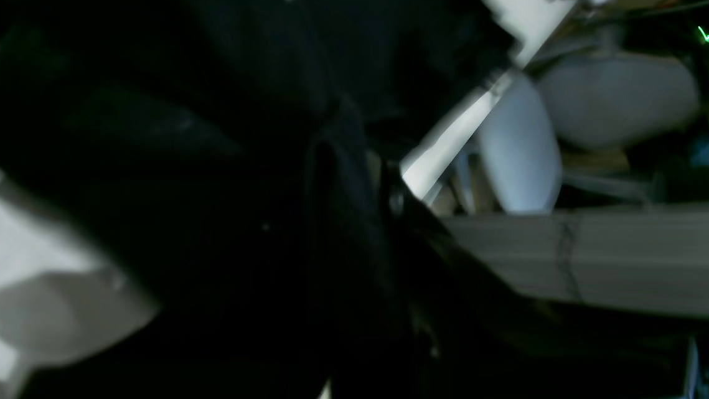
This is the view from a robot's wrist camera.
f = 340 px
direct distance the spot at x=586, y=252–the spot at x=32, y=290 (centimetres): 37.5
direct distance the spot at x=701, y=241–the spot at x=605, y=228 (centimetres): 5.7
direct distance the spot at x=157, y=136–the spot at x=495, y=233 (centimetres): 31.0
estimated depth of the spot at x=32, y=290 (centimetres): 16.4
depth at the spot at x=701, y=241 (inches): 9.5
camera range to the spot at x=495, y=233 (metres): 0.349
